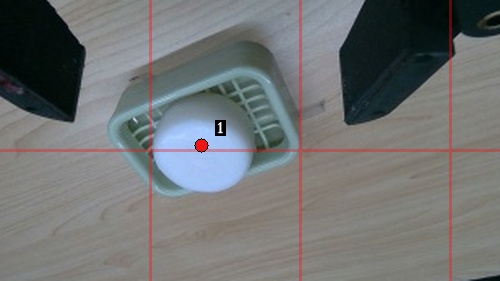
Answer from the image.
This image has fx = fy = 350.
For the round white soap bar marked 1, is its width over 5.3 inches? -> no
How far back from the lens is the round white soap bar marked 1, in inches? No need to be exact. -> 9 inches
